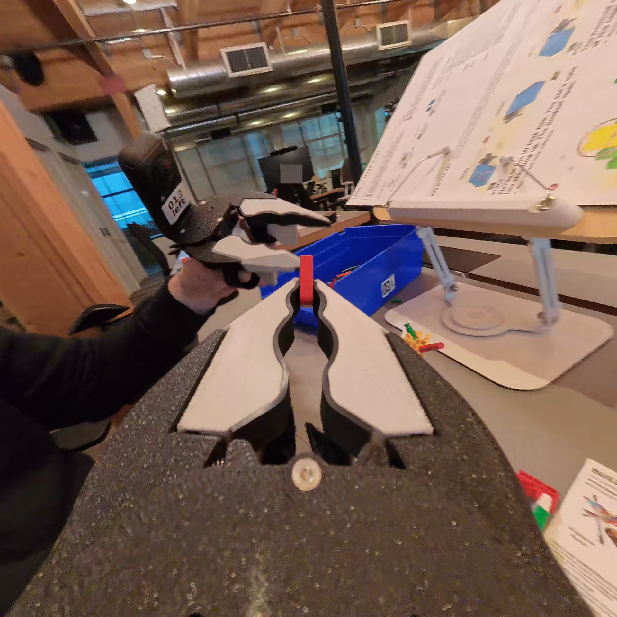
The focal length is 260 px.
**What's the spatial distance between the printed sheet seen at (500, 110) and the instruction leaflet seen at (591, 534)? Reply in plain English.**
~37.5 cm

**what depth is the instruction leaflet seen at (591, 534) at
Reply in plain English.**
Roughly 16.0 cm.

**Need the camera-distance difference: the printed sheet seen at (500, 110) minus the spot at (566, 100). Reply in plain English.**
by 5.3 cm

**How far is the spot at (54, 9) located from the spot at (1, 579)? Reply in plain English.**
It comes to 519.1 cm.

